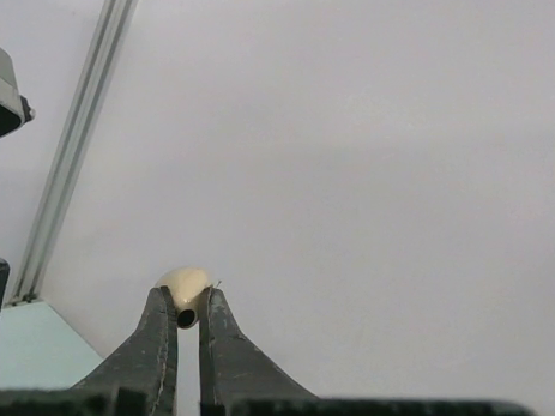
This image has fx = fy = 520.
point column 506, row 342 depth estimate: 52.3cm
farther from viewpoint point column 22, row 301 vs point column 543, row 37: point column 22, row 301
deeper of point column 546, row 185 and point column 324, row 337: point column 324, row 337
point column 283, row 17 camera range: 62.3cm
